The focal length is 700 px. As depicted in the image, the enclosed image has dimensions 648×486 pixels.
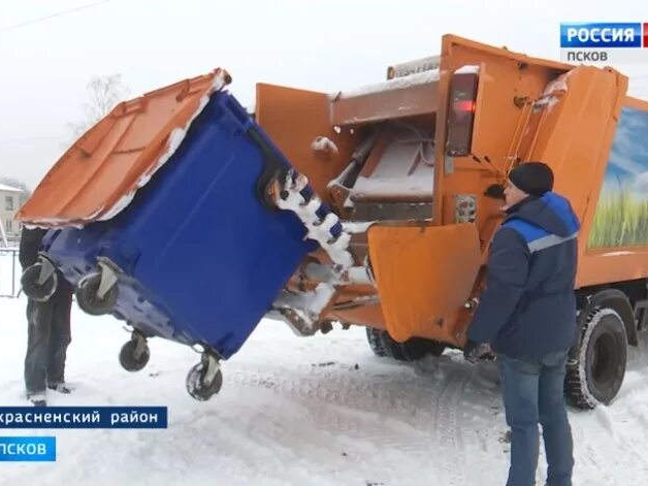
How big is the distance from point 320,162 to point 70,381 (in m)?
2.60

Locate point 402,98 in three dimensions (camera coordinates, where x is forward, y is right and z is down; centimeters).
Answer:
(469, 53, -97)

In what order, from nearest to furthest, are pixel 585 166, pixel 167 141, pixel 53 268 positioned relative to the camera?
pixel 167 141 → pixel 53 268 → pixel 585 166

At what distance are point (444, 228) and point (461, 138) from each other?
0.54 meters

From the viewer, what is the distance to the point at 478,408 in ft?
15.9

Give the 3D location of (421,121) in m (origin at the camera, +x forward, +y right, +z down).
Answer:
(5.04, 0.70, -0.88)

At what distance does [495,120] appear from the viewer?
4.01 meters

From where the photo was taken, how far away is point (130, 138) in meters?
3.43

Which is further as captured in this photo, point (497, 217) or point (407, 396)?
point (407, 396)

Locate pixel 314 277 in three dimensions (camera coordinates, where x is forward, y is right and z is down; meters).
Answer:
(3.76, -0.05, 0.18)

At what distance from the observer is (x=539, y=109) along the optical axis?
421cm

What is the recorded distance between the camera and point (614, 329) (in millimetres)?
4959

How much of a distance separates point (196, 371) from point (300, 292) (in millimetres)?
697

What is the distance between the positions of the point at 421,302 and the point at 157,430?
1.83 meters

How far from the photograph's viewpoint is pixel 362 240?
12.7 ft

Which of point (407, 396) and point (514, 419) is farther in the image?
point (407, 396)

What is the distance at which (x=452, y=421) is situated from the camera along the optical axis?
180 inches

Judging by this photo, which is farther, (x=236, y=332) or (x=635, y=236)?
(x=635, y=236)

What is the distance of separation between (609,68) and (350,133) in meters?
1.85

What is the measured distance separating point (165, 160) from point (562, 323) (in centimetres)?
193

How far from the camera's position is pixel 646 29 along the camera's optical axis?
423 inches

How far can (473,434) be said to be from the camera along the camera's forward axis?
430 centimetres

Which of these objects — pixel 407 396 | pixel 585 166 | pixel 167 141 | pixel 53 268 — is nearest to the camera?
pixel 167 141
